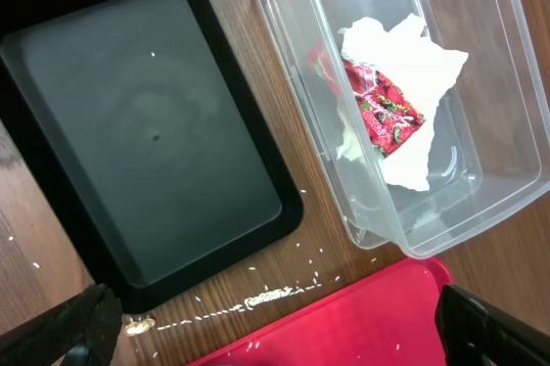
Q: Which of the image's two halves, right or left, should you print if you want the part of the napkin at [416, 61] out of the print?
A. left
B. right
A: A
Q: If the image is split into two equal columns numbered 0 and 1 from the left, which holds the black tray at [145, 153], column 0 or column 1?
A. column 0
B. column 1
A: A
